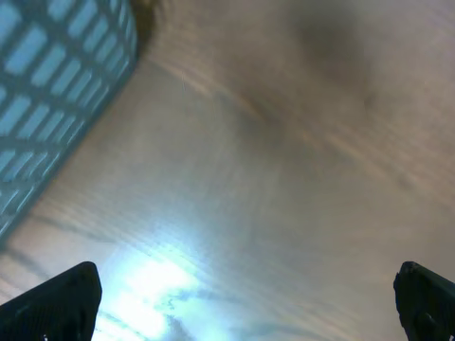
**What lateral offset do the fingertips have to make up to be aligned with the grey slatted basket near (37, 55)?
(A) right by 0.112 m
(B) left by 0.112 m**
B

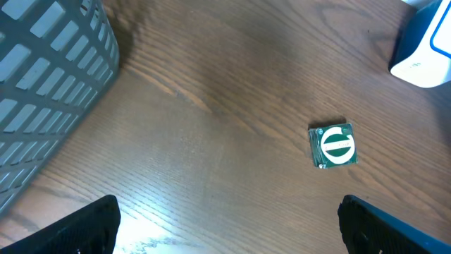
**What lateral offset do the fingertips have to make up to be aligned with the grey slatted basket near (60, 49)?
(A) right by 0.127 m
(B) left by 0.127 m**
B

